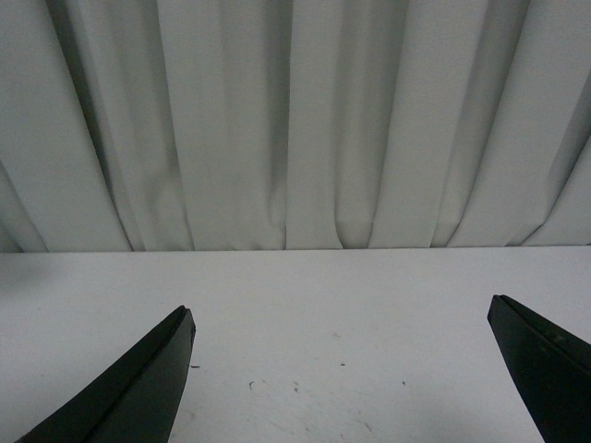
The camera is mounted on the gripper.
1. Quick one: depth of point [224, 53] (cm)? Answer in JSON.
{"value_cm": 41}
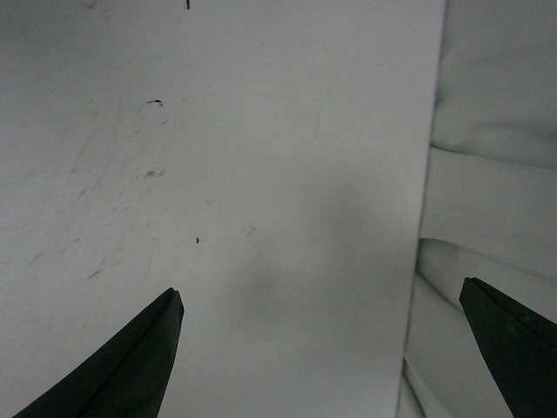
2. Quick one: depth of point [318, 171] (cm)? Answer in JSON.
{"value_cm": 29}
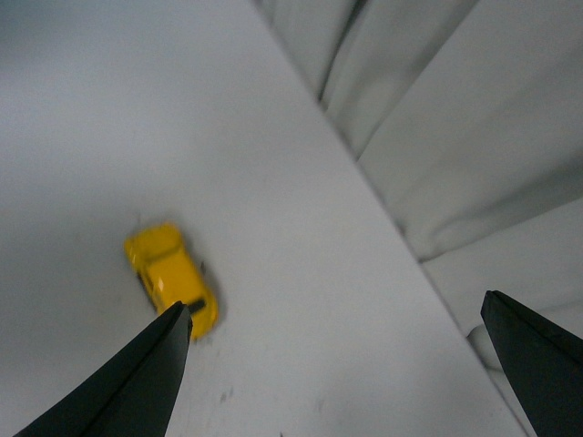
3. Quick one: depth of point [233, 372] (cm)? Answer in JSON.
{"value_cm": 32}
